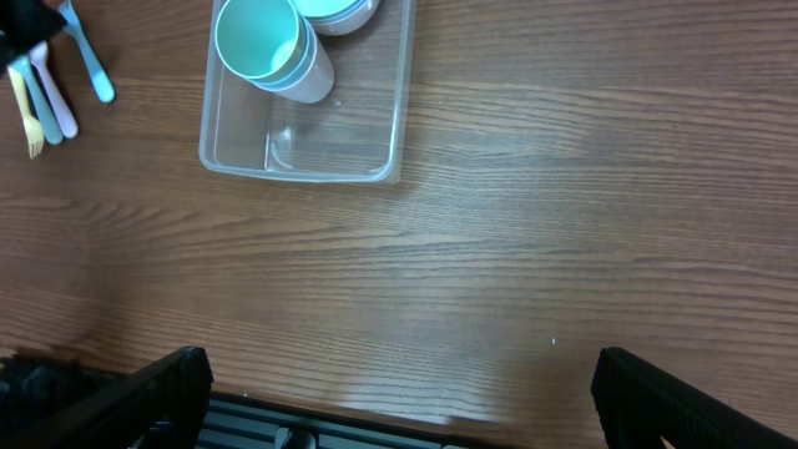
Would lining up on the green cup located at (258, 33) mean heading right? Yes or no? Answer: No.
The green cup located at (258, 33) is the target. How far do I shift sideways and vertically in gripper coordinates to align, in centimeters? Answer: 12.8 centimeters left, then 7.6 centimeters up.
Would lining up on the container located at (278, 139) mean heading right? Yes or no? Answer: No.
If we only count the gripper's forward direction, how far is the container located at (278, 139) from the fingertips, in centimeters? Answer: 38.8 centimeters.
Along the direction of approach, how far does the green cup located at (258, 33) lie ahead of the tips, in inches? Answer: 13.2 inches.
